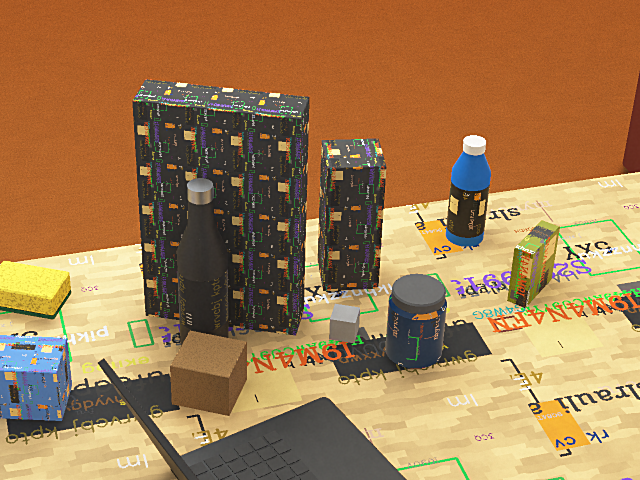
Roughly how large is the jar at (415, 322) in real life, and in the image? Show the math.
Real size ≈ 11.5 cm
Edges: (412, 368), (419, 274)
Size in the image = sqrt((419 - 412)^2 + (368 - 274)^2) = 94 px
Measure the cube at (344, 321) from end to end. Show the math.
Real size ≈ 4.2 cm
Edges: (342, 340), (346, 306)
Size in the image = sqrt((346 - 342)^2 + (340 - 306)^2) = 34 px
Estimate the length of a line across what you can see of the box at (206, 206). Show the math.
Real size ≈ 20.0 cm
Edges: (139, 205), (306, 209)
Size in the image = sqrt((306 - 139)^2 + (209 - 205)^2) = 167 px
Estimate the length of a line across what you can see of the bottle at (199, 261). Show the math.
Real size ≈ 5.9 cm
Edges: (177, 262), (227, 261)
Size in the image = sqrt((227 - 177)^2 + (262 - 261)^2) = 50 px
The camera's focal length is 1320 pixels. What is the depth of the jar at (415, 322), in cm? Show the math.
Distance from the camera = focal length * real size / size in the image = 1320 * 11.5 / 94 = 161.5 cm
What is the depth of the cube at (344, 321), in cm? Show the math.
Distance from the camera = focal length * real size / size in the image = 1320 * 4.2 / 34 = 163.1 cm
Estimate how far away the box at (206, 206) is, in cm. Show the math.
Distance from the camera = focal length * real size / size in the image = 1320 * 20.0 / 167 = 158.1 cm
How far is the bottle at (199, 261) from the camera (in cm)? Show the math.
Distance from the camera = focal length * real size / size in the image = 1320 * 5.9 / 50 = 155.8 cm
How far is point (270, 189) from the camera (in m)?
1.536
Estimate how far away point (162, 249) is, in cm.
161.4
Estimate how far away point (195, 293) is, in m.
1.561
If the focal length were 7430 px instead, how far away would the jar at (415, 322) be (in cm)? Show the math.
Distance from the camera = focal length * real size / size in the image = 7430 * 11.5 / 94 = 909.0 cm
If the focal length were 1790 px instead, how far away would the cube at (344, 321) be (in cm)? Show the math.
Distance from the camera = focal length * real size / size in the image = 1790 * 4.2 / 34 = 221.1 cm
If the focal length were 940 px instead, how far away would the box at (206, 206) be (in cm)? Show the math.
Distance from the camera = focal length * real size / size in the image = 940 * 20.0 / 167 = 112.6 cm
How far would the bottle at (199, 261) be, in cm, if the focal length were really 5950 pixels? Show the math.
Distance from the camera = focal length * real size / size in the image = 5950 * 5.9 / 50 = 702.1 cm
